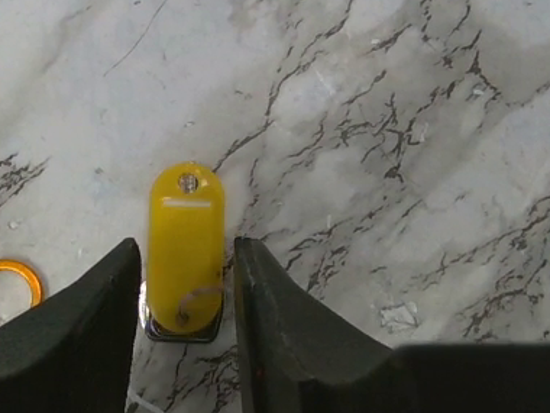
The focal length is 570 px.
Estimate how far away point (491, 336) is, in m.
0.169
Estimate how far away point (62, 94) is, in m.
0.173
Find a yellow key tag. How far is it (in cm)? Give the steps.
Position in the image: (188, 197)
Edge pixels: (185, 163), (185, 338)
Apparent span = 338 - 163 = 175 px
Real span ≈ 5.0 cm
Distance = focal length × real span / apparent span = 570 × 5.0 / 175 = 16.3 cm
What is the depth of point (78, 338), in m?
0.082
